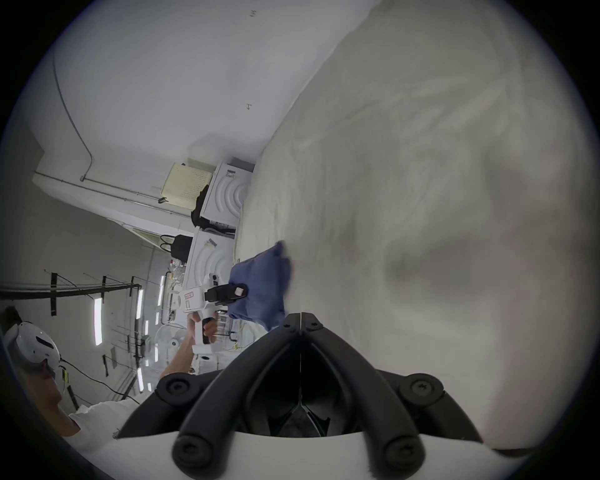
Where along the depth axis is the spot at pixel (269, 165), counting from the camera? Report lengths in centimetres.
Estimated at 87.3 centimetres.

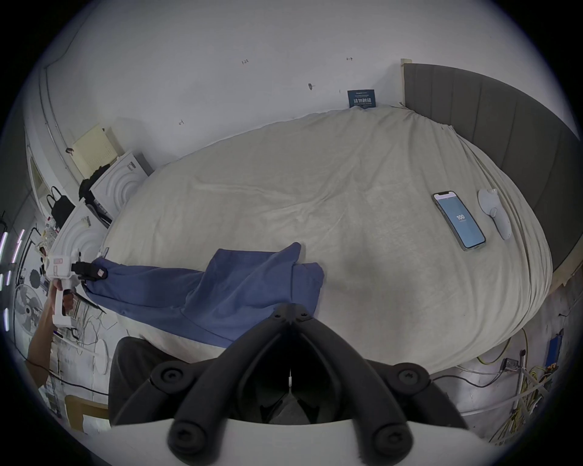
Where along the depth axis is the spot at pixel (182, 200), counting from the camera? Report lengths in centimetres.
Estimated at 54.3 centimetres.

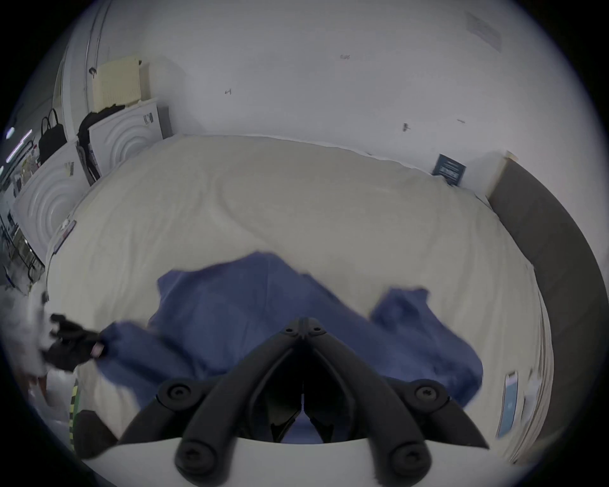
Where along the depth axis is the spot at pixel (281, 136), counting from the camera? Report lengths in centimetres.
Estimated at 78.3 centimetres.

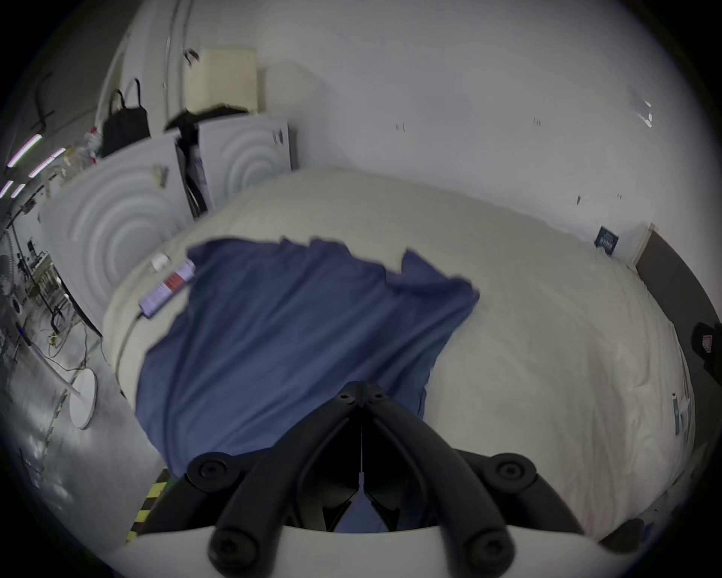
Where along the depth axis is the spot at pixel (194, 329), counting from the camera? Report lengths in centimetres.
Estimated at 21.2 centimetres.

